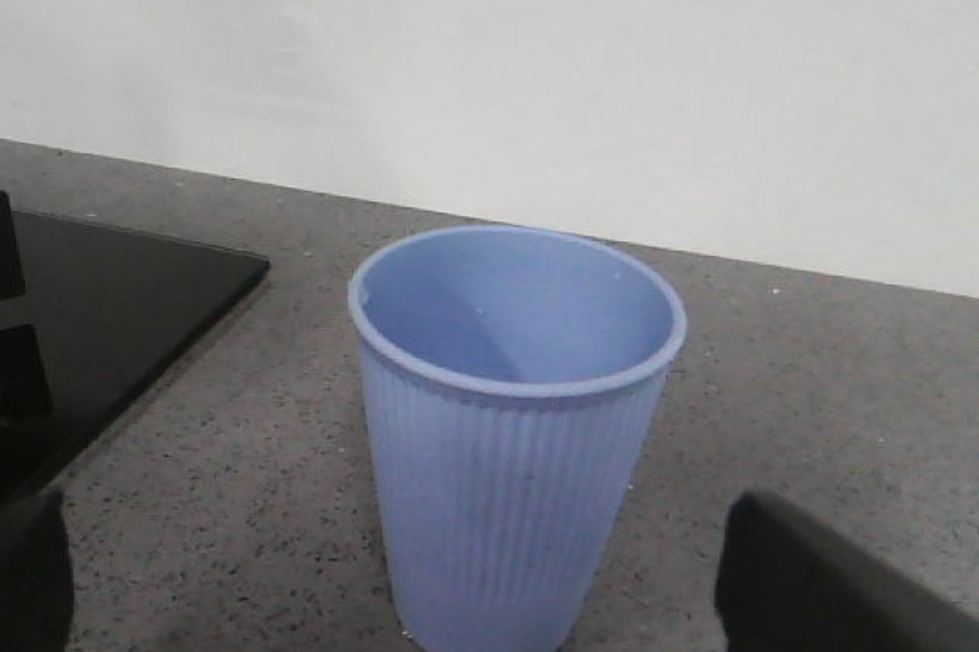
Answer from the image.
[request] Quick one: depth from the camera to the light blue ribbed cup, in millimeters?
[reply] Around 192 mm.
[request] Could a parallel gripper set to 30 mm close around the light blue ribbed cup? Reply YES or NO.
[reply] NO.
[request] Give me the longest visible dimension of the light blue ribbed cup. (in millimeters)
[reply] Around 117 mm.
